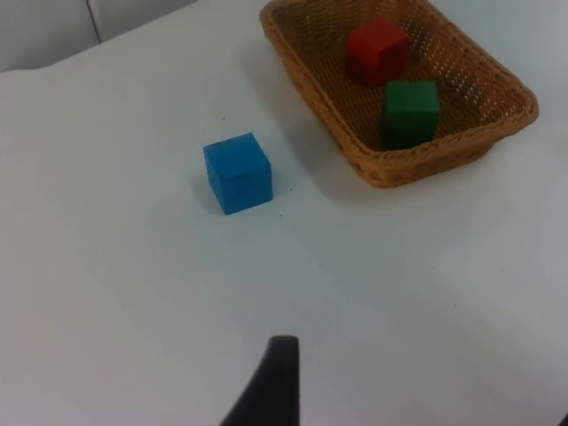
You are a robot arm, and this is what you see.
distant one of the spot at pixel (255, 395), the spot at pixel (245, 100): the spot at pixel (245, 100)
camera-to-spot at pixel (52, 193) distance: 21.4 inches
camera-to-spot at pixel (278, 204) distance: 20.8 inches
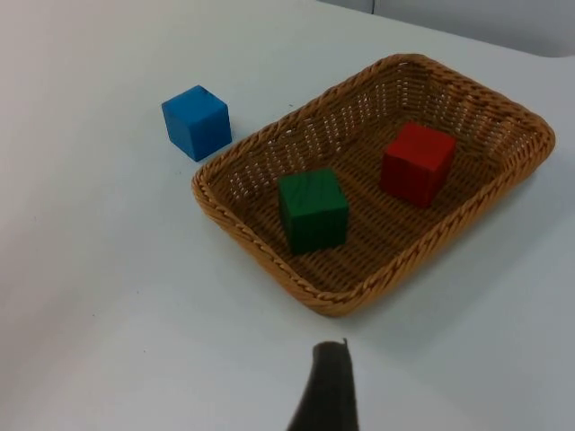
distant one of the spot at pixel (87, 342), the spot at pixel (73, 95): the spot at pixel (73, 95)
camera-to-spot at pixel (131, 241) distance: 20.1 inches
camera-to-spot at pixel (450, 251) distance: 19.3 inches
